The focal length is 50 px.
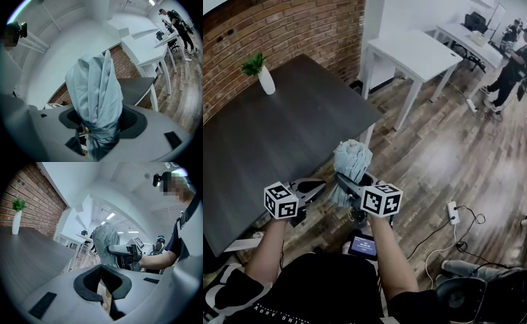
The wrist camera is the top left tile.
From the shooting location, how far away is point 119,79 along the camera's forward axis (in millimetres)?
967

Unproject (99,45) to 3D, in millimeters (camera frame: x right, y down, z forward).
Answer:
(-53, -763, 918)

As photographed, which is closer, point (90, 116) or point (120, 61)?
point (90, 116)

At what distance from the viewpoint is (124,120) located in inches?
3.05

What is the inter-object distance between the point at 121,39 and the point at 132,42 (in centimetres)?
27.4

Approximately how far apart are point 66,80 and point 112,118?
0.11 m

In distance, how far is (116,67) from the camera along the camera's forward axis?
1071 mm

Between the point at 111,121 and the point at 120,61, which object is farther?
the point at 120,61

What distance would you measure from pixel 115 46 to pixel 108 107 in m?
1.40

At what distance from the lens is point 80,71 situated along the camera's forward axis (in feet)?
0.25

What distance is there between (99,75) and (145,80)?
1.520 ft

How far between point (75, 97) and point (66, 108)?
0.085 ft

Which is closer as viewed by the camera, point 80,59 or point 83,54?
point 80,59

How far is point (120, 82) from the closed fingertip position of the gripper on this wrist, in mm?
706

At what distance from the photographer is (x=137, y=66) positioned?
1.05m

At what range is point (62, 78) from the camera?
0.89m

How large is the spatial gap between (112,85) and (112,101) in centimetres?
2.6

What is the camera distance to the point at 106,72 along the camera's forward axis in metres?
0.08

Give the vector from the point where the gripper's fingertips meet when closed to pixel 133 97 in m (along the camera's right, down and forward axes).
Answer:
(0.239, 0.069, 0.191)

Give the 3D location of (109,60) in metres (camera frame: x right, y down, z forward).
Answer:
(0.016, -0.039, 0.089)

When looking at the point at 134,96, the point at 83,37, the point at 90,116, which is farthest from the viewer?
the point at 83,37

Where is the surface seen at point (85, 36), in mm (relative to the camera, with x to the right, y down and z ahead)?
(-397, -1051, 893)

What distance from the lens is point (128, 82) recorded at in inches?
21.14

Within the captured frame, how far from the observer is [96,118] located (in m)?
0.07

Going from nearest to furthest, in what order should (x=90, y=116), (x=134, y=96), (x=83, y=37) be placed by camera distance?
(x=90, y=116)
(x=134, y=96)
(x=83, y=37)

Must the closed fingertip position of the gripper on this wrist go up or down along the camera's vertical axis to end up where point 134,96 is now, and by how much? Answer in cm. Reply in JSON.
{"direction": "down", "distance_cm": 6.4}

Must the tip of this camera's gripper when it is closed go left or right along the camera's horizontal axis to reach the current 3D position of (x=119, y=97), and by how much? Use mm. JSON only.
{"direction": "right", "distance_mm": 39}
